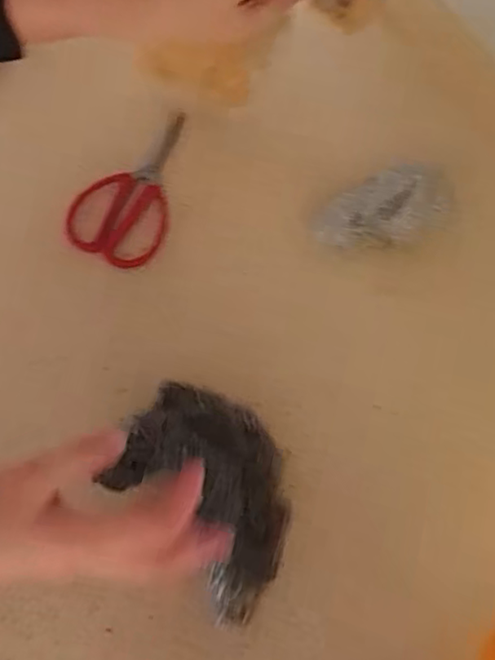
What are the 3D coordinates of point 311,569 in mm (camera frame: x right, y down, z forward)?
(42, 153, 437)

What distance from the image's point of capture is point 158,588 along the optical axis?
1.455ft

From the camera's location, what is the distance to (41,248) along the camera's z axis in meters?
0.527

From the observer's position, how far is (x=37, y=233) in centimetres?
52.7

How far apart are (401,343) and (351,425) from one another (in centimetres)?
7.4

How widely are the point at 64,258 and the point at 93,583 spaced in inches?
9.69

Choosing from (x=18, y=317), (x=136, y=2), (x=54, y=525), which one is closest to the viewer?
(x=54, y=525)

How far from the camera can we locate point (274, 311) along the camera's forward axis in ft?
1.594

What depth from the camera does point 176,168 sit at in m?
0.512

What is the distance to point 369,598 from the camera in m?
0.433

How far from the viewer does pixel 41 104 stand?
525mm

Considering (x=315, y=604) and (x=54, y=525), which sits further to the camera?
(x=315, y=604)

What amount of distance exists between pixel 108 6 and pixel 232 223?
0.192 m

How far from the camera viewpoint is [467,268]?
0.503 meters

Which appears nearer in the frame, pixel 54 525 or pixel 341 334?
pixel 54 525

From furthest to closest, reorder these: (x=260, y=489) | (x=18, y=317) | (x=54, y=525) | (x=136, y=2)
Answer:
1. (x=18, y=317)
2. (x=260, y=489)
3. (x=136, y=2)
4. (x=54, y=525)

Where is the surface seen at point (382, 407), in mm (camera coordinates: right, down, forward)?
(97, 53, 463)

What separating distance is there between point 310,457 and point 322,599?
8.7 cm

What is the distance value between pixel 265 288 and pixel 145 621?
9.35 inches

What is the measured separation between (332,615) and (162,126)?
384mm

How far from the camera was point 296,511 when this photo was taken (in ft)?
1.456

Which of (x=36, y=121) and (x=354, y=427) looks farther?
(x=36, y=121)

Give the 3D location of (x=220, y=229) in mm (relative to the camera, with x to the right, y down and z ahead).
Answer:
(-21, -82, 501)
